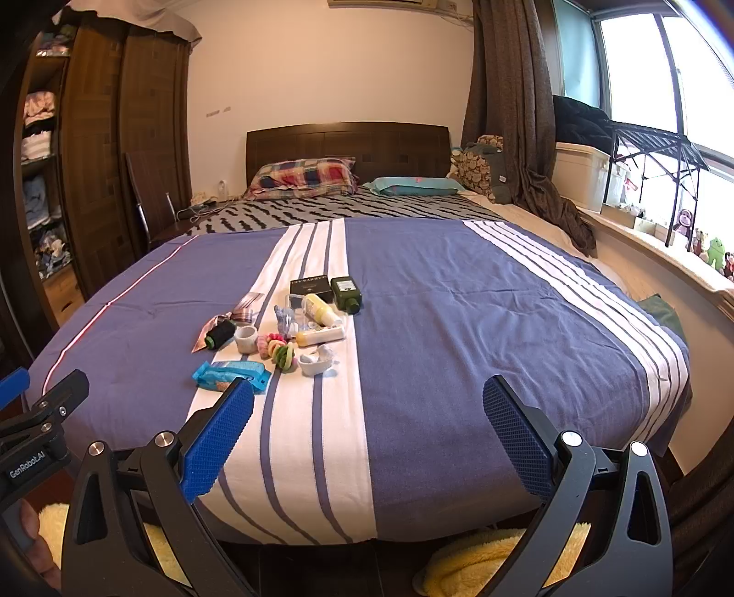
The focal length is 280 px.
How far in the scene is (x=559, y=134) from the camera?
1014 millimetres

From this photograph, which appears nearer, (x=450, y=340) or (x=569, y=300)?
(x=450, y=340)

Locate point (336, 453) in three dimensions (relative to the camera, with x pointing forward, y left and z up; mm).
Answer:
(237, 29, -142)

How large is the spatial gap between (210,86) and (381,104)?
4.472 ft

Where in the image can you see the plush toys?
[713,250]

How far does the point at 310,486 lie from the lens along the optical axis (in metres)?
0.22

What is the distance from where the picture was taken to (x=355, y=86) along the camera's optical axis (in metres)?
1.59

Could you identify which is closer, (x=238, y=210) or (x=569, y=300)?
(x=569, y=300)

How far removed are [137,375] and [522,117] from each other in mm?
1797

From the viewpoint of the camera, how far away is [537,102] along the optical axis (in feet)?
3.21

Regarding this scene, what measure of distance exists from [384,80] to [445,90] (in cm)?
45.7

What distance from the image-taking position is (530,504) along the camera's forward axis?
218mm

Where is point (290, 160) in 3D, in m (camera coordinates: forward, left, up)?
(1.769, 0.537, 0.999)

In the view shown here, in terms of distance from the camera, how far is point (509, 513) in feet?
0.73

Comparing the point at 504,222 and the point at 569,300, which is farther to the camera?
the point at 504,222

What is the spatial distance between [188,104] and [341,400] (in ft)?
8.18

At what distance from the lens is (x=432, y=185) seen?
157.0 centimetres

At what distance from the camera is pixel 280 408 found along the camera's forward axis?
272 mm
